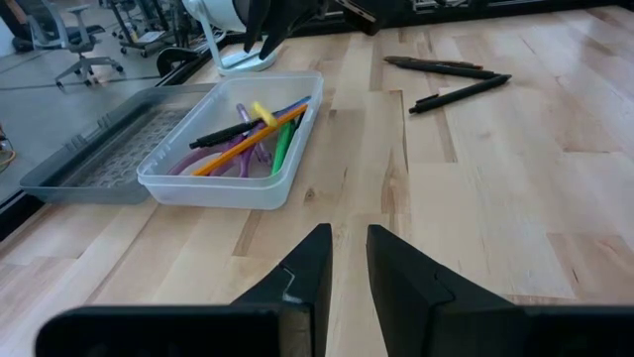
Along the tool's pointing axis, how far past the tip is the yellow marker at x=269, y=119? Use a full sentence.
Depth-wise, along the approach, the yellow marker at x=269, y=119 lies in front of the fingers by 0.24 meters.
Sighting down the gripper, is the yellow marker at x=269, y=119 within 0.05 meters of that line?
Nope
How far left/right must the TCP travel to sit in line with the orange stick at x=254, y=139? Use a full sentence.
The lateral shift required before the jaws line up with the orange stick at x=254, y=139 is 0.08 meters to the left.
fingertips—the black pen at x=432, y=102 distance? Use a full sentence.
The black pen at x=432, y=102 sits 0.29 meters from the gripper's fingertips.
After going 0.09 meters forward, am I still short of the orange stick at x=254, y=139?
Yep
